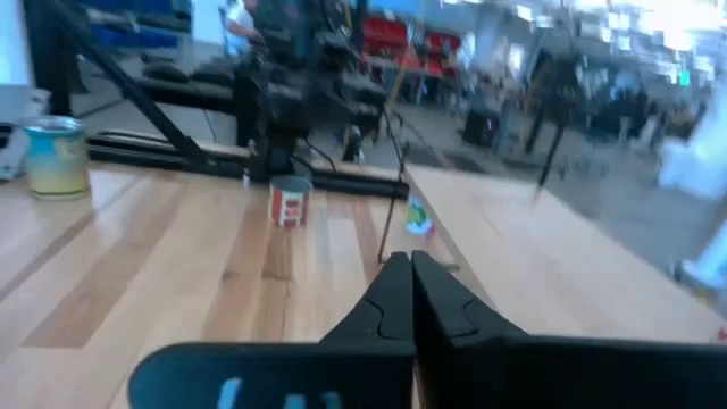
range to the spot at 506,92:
4.46 m
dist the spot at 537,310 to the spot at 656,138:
5.41 m
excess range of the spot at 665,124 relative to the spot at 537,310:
4.09 m
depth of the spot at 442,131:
4.65 m
